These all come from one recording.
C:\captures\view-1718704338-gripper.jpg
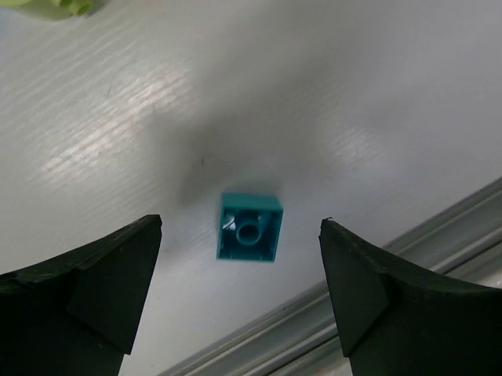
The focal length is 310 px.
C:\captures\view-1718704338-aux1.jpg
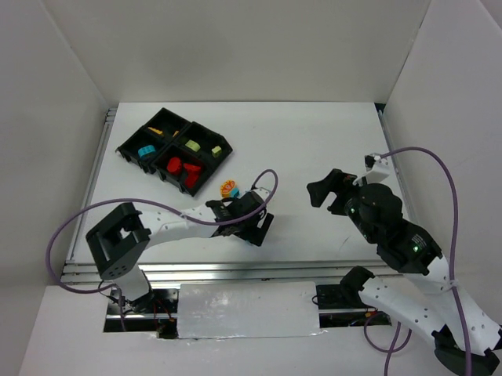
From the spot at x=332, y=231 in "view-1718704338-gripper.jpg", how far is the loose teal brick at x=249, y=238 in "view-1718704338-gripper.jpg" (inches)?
~2.0 in.
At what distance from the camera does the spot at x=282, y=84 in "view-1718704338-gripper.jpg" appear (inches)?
~6.2 in.
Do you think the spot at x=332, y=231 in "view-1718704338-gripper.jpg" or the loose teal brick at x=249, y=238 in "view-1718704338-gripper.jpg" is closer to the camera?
The spot at x=332, y=231 in "view-1718704338-gripper.jpg".
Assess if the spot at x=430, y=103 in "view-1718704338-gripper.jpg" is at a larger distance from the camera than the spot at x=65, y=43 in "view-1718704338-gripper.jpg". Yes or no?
Yes.
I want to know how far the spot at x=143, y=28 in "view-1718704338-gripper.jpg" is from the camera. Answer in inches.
~5.6 in.
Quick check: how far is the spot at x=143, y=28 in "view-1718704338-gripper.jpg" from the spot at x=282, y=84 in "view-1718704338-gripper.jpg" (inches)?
~2.8 in.
